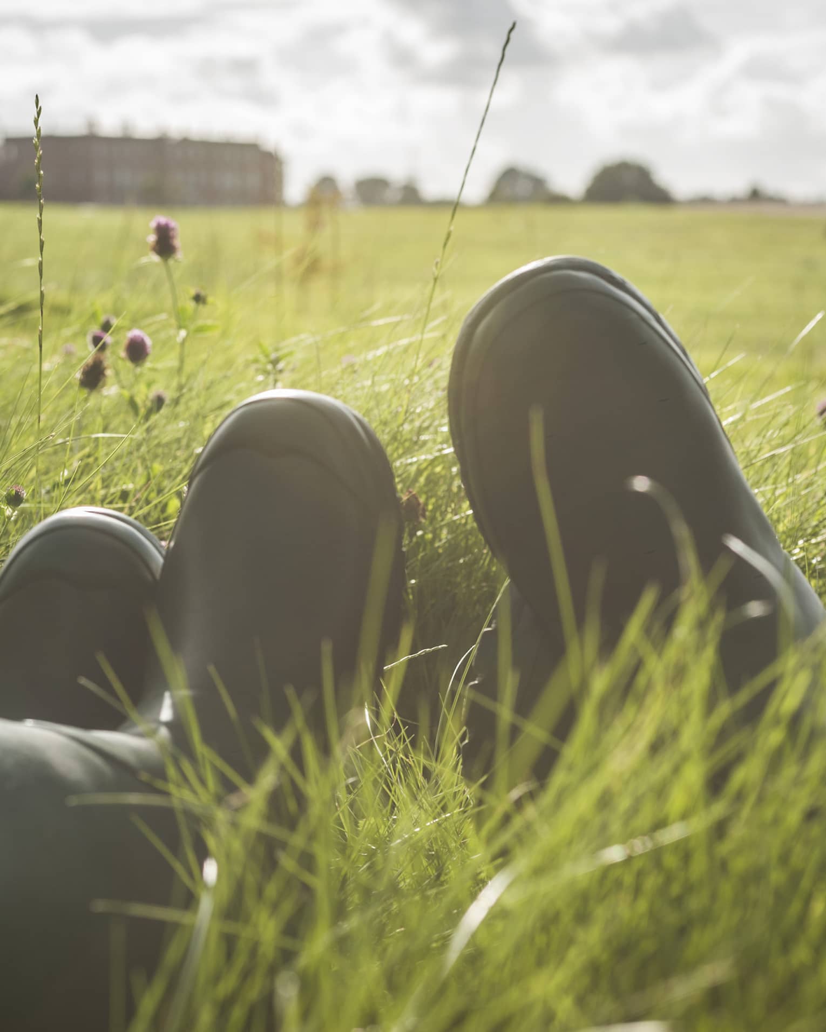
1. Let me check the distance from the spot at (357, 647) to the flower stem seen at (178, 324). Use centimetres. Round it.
They're about 34 centimetres apart.
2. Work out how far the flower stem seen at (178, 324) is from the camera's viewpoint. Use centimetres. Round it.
About 127 centimetres.
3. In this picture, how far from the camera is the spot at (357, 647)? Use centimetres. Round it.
Around 122 centimetres.
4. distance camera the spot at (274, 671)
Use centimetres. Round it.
122 centimetres from the camera.
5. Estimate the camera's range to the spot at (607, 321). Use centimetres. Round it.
Depth: 123 centimetres.
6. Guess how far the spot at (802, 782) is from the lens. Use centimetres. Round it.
About 118 centimetres from the camera.
